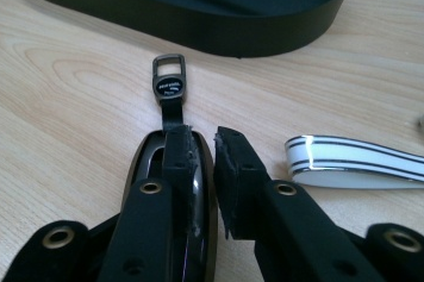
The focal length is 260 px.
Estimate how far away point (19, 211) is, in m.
0.126
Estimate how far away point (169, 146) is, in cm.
8.4
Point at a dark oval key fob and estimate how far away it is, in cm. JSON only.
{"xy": [143, 159], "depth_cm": 10.3}
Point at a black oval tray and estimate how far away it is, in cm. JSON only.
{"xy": [198, 24], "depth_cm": 16.3}
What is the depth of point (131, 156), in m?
0.139
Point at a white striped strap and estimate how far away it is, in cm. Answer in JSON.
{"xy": [359, 162], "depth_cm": 10.7}
